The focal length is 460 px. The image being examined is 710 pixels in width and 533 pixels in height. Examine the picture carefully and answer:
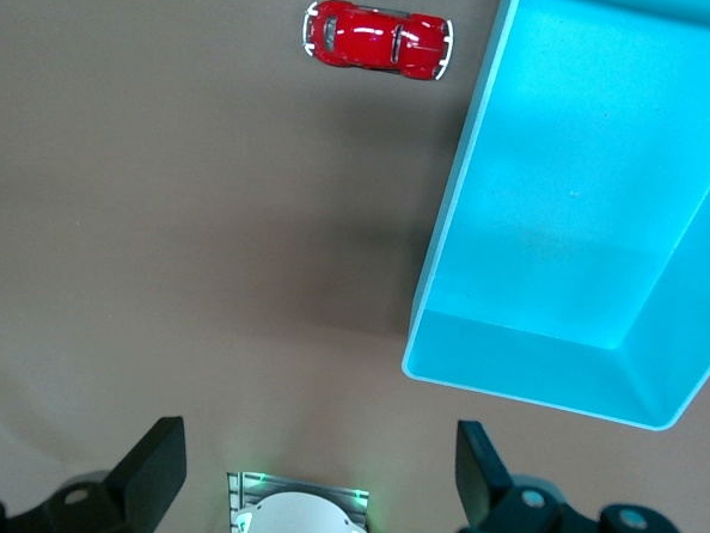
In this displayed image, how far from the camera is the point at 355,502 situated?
0.64m

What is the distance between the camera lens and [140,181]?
44.9cm

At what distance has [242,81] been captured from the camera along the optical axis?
0.40m

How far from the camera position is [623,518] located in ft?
0.32

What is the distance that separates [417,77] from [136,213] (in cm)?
30.4

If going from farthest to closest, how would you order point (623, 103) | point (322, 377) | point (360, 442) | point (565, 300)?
point (360, 442)
point (322, 377)
point (565, 300)
point (623, 103)

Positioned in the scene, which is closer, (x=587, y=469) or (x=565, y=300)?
(x=565, y=300)

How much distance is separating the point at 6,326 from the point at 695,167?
74.7 cm

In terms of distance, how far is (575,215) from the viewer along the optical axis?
423mm

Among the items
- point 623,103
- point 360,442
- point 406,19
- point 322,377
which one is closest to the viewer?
point 406,19

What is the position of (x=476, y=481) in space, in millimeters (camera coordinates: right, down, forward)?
(32, 57, 122)

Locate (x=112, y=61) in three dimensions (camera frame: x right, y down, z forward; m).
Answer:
(-0.212, -0.179, 0.400)

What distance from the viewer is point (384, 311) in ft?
1.60

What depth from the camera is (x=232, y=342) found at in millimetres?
528

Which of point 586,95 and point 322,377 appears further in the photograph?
point 322,377

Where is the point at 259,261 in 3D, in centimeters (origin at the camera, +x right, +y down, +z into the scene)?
(-9.8, -0.6, 47.7)

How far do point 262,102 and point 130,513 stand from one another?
0.36 meters

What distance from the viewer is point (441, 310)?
483 millimetres

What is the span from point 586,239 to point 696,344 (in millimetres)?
123

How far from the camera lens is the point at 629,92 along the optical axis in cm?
37.1

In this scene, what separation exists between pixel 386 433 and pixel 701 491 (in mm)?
391

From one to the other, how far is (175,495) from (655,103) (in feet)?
1.41

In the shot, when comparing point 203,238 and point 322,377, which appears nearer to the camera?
point 203,238
